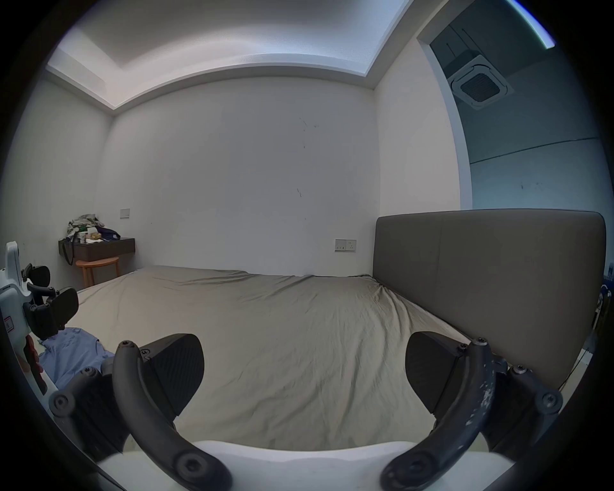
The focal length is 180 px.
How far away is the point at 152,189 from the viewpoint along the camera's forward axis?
3.997 ft

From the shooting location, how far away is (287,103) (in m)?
1.265

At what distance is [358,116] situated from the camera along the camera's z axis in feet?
4.353

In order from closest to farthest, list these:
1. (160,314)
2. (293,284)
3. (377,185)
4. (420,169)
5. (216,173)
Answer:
(160,314), (420,169), (293,284), (216,173), (377,185)

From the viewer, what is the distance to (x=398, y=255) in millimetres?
1056

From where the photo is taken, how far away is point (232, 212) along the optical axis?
1.326 metres

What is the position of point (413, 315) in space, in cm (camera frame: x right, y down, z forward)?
(51.0, 33.2, 73.4)

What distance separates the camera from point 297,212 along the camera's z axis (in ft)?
4.506

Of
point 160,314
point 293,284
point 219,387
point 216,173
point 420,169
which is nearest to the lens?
point 219,387

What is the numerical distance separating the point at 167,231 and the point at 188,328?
3.818ft

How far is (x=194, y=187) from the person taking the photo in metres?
1.270

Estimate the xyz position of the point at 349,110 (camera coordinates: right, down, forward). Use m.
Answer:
(0.377, -1.224, 1.314)

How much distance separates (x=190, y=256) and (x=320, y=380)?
1.406 metres

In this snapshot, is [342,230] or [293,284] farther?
[342,230]

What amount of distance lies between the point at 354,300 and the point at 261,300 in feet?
1.632

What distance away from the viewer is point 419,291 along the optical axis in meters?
0.824

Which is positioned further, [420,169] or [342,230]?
[342,230]

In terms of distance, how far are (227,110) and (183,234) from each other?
1.173 metres

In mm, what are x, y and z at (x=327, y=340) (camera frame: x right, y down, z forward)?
(70, 332, 577)

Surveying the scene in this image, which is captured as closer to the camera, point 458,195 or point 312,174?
point 458,195

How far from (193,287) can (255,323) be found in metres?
0.558

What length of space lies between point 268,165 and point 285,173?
147mm

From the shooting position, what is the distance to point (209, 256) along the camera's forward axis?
1340 mm
